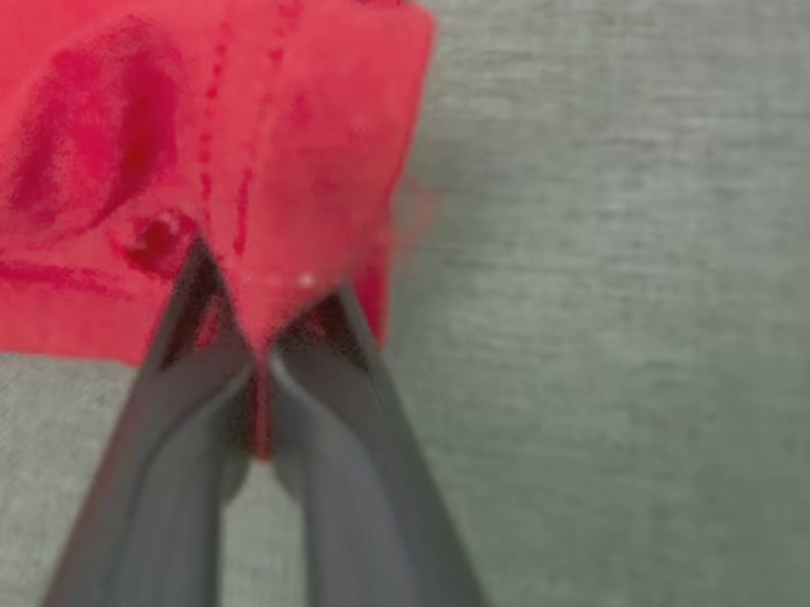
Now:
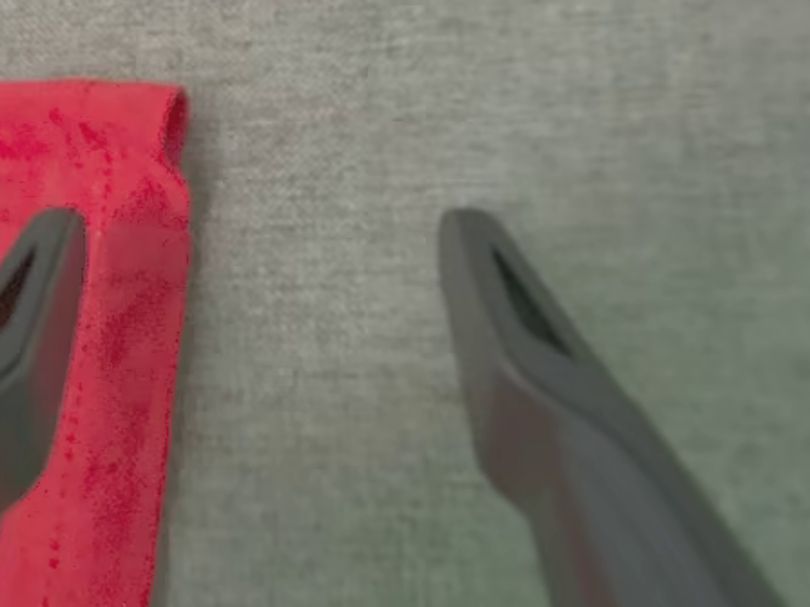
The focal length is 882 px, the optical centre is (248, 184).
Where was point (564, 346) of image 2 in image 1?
on the gripper
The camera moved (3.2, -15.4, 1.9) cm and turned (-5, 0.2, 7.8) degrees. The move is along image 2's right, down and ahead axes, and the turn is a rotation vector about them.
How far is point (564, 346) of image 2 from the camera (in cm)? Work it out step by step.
Match in image 1: it moves with the camera, so can't triangulate
Depth by eye: about 8.2 cm
